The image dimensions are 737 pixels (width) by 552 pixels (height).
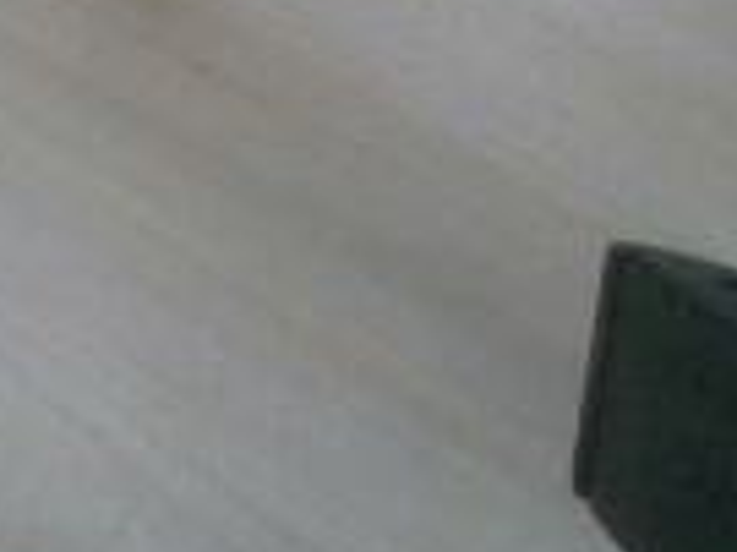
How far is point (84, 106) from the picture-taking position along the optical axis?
16.0 cm

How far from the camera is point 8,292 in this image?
0.143 m

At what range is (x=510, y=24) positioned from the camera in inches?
7.22

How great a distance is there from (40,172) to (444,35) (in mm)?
63

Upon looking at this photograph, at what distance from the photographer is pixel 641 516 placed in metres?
0.099

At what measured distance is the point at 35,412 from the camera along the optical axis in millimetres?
136

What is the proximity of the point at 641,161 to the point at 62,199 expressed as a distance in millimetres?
79

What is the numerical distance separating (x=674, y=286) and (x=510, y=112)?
0.084m

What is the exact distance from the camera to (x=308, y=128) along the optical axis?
16.6cm

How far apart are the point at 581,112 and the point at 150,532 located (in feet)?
0.285

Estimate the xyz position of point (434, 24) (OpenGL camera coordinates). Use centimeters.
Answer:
(0.9, 3.7, -18.0)

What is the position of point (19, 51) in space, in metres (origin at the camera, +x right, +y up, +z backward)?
(-0.049, 0.032, -0.162)

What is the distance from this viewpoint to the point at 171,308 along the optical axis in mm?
147

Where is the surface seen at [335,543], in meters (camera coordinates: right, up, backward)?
(-0.004, -0.030, -0.137)

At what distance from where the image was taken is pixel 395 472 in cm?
14.3

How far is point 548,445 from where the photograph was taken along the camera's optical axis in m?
0.149
